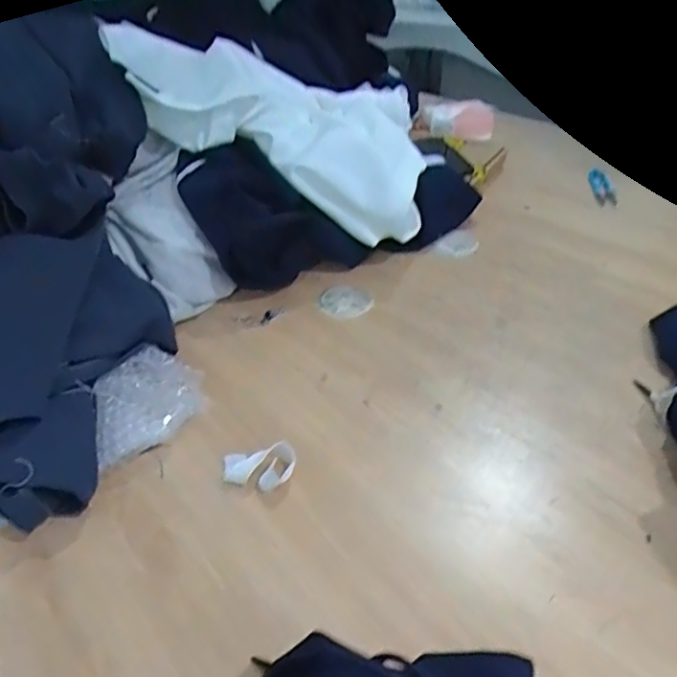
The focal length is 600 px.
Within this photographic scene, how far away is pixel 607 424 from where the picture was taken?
541 millimetres

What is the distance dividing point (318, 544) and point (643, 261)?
56.2cm

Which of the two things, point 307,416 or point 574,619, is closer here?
point 574,619

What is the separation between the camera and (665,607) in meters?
0.41

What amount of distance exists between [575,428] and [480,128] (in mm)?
708

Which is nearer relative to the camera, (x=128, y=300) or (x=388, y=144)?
(x=128, y=300)

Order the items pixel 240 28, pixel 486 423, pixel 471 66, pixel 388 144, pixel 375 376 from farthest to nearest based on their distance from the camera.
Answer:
pixel 471 66 → pixel 240 28 → pixel 388 144 → pixel 375 376 → pixel 486 423

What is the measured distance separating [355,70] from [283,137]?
347 millimetres

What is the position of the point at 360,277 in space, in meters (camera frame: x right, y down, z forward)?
(0.027, -0.077, 0.745)

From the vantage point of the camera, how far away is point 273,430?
549 mm

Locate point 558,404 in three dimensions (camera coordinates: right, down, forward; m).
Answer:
(0.206, 0.062, 0.561)

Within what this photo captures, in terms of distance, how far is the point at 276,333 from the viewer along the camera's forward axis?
673 millimetres

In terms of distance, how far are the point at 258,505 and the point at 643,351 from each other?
0.42 m

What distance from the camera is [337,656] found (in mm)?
312

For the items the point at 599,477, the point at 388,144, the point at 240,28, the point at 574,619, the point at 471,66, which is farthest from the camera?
the point at 471,66

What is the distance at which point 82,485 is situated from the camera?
1.524 feet

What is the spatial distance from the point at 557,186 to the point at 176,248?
0.60 meters

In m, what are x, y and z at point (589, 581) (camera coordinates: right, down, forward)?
(0.177, 0.172, 0.424)

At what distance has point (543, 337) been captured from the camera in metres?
0.65

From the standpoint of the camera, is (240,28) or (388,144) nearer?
(388,144)

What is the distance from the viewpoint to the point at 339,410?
566mm

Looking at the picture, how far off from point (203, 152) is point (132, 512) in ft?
1.43

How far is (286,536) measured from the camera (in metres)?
0.46
